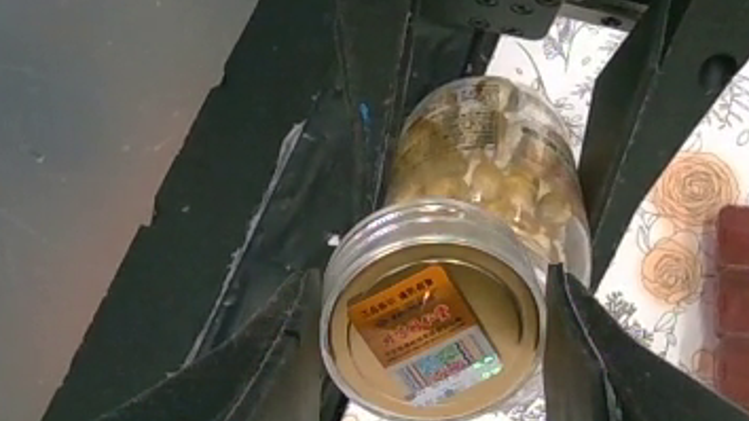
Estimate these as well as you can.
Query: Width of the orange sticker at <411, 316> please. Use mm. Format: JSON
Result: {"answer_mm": 18}
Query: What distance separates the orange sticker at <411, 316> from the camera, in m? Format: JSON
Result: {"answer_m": 0.140}
